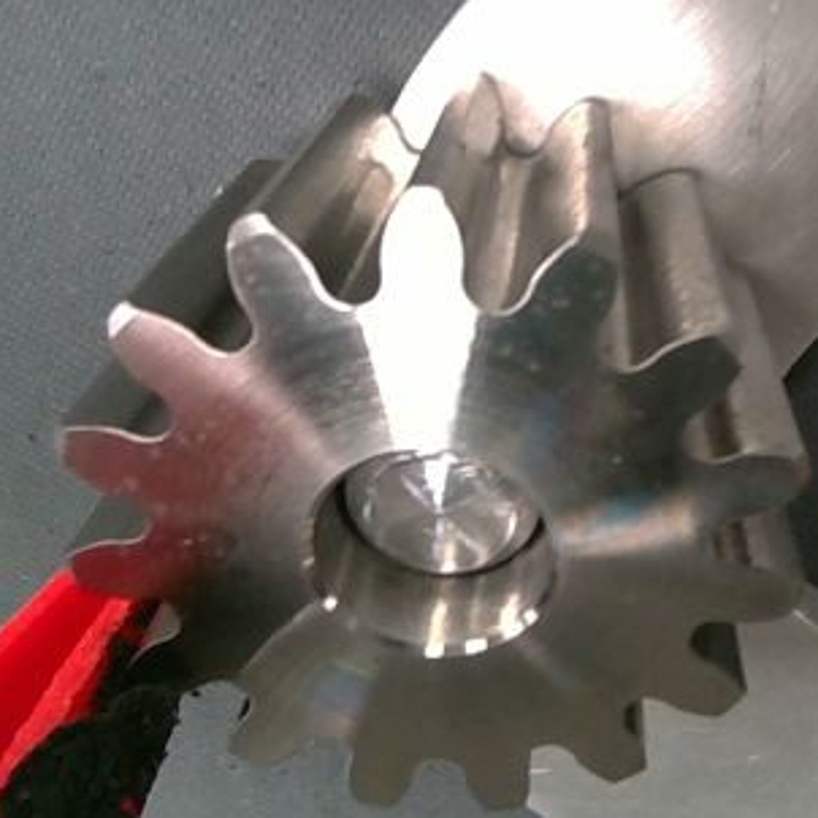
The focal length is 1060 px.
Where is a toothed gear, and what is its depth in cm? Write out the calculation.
Pixel: (459, 515)
Edge pixels: (231, 676), (713, 252)
Size in the image = √((713 − 231)² + (676 − 252)²) = 642 px
Physical size ≈ 4.7 cm
Distance from the camera = focal length × physical size / size in the image = 1060 × 4.7 / 642 = 7.8 cm
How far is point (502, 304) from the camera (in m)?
0.065
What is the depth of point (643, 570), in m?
0.072
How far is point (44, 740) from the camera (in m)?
0.066
